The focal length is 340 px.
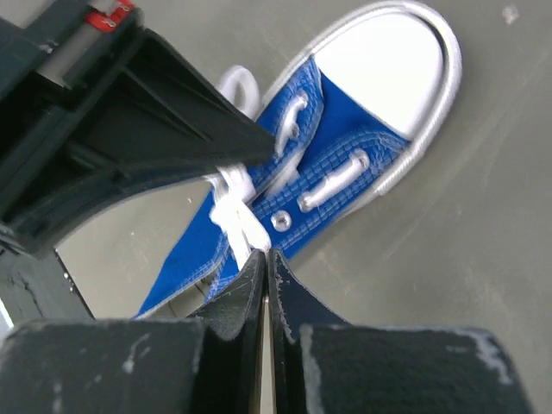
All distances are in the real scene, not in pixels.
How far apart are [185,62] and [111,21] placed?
0.112 ft

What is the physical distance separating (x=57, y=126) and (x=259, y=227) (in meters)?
0.09

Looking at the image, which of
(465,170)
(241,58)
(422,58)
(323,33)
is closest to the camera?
(422,58)

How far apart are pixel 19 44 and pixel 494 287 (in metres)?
0.25

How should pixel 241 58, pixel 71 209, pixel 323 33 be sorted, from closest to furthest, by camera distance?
pixel 71 209 → pixel 323 33 → pixel 241 58

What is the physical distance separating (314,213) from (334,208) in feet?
0.04

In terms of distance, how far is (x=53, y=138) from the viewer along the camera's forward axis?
117mm

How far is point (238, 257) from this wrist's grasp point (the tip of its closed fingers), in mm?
32

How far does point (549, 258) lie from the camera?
0.586 feet

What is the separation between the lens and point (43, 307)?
0.36 metres

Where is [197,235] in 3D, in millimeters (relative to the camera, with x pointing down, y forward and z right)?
(17, 235, -54)

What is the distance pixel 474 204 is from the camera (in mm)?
191

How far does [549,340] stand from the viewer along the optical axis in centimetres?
18.2

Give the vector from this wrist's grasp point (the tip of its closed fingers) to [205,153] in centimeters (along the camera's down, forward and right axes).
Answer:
(-4.6, 1.0, -2.9)

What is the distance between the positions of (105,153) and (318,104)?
108 millimetres

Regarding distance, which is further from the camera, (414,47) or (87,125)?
(414,47)

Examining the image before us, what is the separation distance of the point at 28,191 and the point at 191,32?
0.649ft

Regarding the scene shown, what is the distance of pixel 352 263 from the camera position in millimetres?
224

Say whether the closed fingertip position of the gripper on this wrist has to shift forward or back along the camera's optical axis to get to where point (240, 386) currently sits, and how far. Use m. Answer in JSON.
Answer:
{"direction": "back", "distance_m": 0.092}

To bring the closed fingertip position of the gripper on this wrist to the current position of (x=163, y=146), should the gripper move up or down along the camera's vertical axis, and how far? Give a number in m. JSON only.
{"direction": "up", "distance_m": 0.048}

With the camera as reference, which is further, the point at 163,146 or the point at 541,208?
the point at 541,208

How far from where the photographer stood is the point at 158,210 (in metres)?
0.29

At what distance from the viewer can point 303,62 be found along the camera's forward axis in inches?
7.70

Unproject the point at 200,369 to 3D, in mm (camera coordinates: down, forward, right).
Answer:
(15, 31, -7)

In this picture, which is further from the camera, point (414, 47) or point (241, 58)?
point (241, 58)

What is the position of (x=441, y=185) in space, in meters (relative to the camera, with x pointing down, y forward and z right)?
(-0.014, 0.197, 0.097)

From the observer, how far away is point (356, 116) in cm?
17.2
